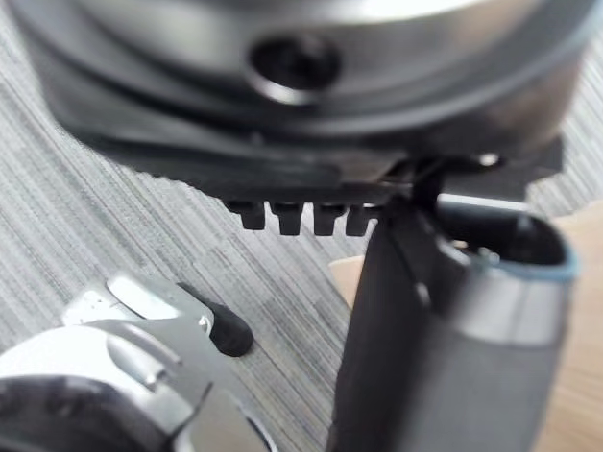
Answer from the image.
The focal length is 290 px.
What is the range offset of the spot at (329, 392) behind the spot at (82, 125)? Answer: Depth difference is 55.0 centimeters.
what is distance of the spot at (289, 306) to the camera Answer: Depth: 60.0 centimeters.
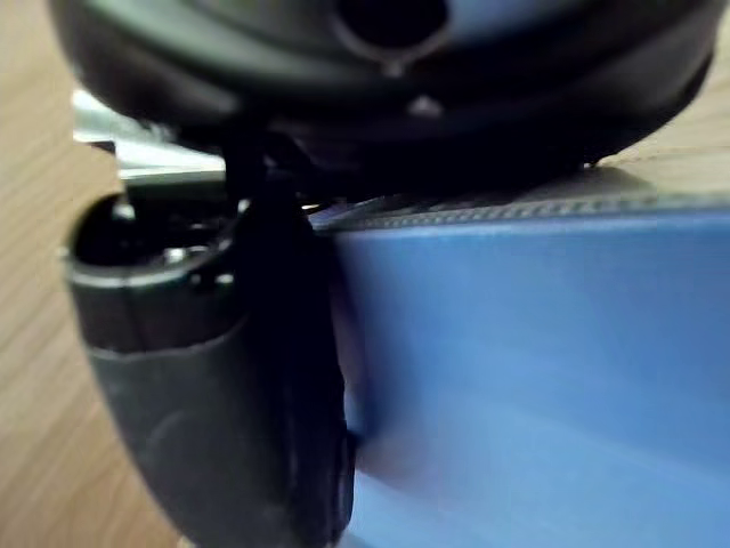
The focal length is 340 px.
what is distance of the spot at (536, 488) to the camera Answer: Depth: 6.4 centimeters.
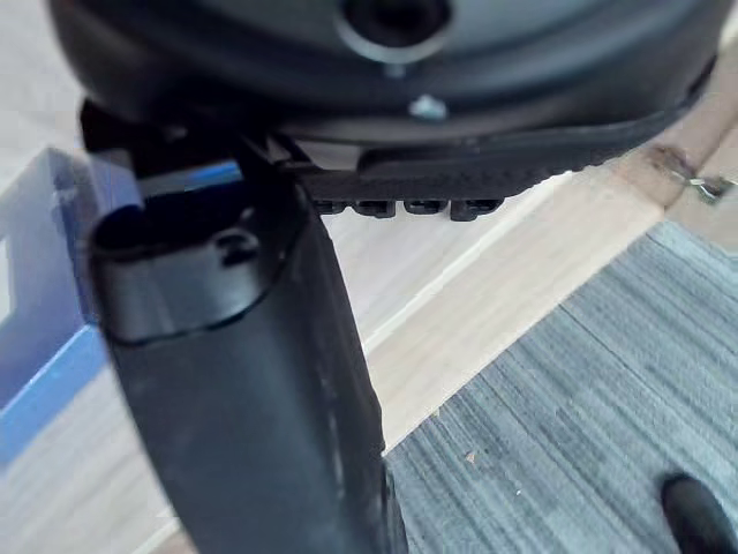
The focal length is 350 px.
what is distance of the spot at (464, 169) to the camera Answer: Depth: 6.5 centimeters.
